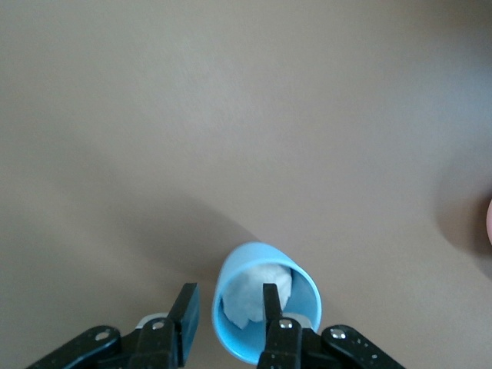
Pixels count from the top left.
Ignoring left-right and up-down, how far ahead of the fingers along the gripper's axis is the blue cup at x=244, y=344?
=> 5.6 centimetres
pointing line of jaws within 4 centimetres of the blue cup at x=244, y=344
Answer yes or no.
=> no
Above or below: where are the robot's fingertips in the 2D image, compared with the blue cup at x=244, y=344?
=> above
